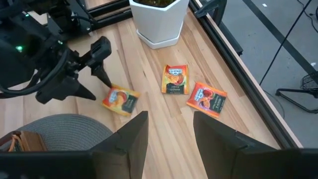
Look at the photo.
The approach-axis offset between the TCP and the cactus at <159, 20> is 281 millimeters.
Measured left/right from the fingertips, the cactus at <159, 20> sits 7 millimeters to the left.
